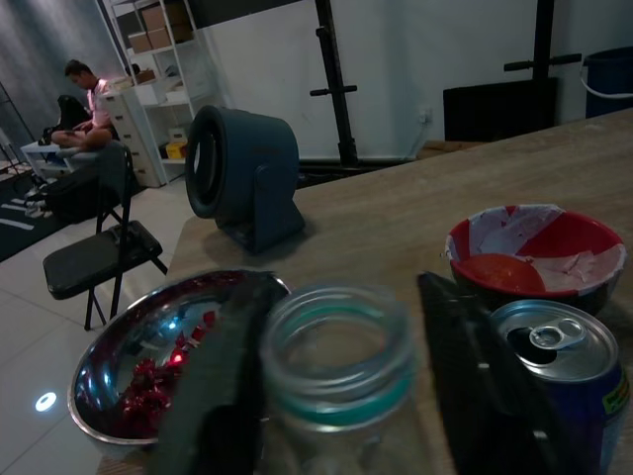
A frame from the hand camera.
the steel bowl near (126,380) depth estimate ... 30.8 centimeters
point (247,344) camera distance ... 7.2 centimeters
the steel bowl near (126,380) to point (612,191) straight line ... 54.9 centimeters
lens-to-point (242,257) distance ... 51.7 centimeters
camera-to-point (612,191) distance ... 47.5 centimeters
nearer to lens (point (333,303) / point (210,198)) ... point (333,303)
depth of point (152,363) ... 32.2 centimeters
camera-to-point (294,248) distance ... 49.9 centimeters
